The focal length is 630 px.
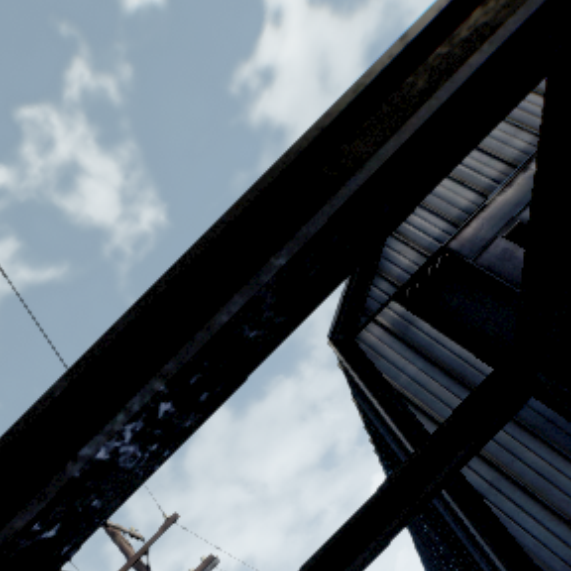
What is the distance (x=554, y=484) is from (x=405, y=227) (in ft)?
29.3

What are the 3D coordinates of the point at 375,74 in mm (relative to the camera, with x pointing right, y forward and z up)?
(175, 1435, 412)

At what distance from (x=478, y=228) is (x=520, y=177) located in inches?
80.3

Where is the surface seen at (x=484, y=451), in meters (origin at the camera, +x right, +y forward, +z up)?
(5.13, 16.43, -4.35)

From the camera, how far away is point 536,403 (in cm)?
1679

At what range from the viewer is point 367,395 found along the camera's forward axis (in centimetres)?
1767

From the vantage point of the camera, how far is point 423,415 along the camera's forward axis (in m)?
17.4

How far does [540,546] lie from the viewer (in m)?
14.8

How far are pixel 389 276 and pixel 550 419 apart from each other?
6.23 meters

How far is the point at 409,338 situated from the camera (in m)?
18.7

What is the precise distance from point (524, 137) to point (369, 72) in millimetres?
21564

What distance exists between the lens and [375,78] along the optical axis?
1.43 metres

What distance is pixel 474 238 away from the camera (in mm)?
19782

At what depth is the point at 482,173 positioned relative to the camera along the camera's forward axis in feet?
69.5

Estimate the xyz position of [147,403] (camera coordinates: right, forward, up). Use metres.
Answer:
(-0.26, 1.16, -0.22)

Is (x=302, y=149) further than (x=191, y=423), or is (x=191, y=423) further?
(x=302, y=149)

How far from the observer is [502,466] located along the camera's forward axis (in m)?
16.1

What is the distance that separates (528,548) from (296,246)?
53.0ft

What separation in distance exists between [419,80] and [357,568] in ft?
7.85
